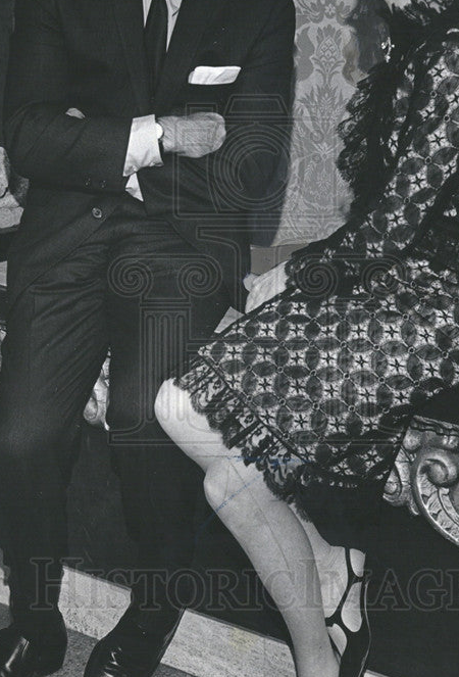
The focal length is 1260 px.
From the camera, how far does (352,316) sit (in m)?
2.83

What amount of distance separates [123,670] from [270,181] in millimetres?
1255

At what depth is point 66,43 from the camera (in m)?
2.92

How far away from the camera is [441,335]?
280cm

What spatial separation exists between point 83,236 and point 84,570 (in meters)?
0.82

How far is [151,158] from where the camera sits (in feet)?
9.54

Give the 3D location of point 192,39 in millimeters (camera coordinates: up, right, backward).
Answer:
(688, -86, -2873)

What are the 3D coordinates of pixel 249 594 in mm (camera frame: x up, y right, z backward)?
(-608, 48, -3020)

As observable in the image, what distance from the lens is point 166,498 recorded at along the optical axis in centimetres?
302

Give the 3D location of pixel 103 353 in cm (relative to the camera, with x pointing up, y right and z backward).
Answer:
(-4, -30, -304)

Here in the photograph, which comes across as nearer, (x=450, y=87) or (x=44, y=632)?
(x=450, y=87)

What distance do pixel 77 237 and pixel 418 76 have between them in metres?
0.89

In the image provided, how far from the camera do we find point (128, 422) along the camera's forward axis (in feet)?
9.86

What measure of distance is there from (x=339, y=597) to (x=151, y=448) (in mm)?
560

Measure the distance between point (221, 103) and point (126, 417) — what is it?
770 millimetres

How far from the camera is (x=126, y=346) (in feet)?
9.79

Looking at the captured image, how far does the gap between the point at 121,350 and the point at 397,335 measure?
66 cm

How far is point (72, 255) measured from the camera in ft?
9.87

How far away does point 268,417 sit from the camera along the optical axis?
9.46 feet
